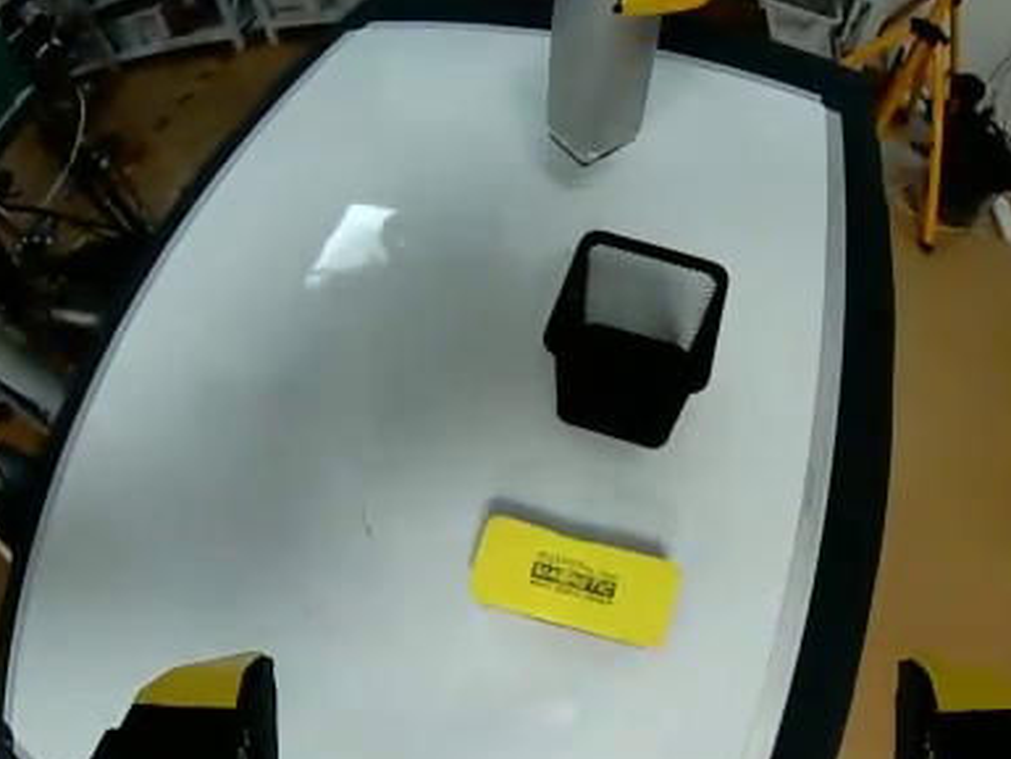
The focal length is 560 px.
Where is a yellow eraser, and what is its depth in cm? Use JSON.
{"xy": [558, 579], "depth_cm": 28.7}
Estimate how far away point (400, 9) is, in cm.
53.5
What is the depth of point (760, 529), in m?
0.33
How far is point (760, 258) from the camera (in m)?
0.40
